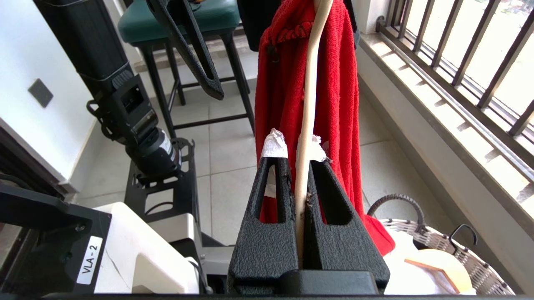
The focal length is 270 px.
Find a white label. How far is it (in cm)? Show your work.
Location: (88, 268)
Edges: (83, 284), (97, 236)
Size in the image = sqrt((97 - 83)**2 + (284 - 236)**2) = 50 px
True size ~ 3.9 cm
Distance = focal length * true size / size in the image = 270 * 3.9 / 50 = 21.1 cm
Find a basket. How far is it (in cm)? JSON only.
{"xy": [488, 282], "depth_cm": 52.3}
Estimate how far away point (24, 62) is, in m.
1.07
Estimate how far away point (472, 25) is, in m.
0.85
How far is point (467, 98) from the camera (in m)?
0.88
